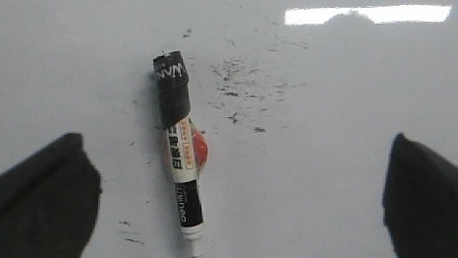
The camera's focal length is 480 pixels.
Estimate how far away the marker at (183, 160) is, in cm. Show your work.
True size ≈ 2.1 cm
Edge pixels: (165, 163), (197, 159)
Size in pixels = √((197 - 165)² + (163 - 159)²) = 32 px
Distance from the camera = focal length × true size / size in pixels = 480 × 2.1 / 32 = 31.5 cm
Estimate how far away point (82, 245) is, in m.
0.104
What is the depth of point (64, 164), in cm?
9.5
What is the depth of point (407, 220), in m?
0.103
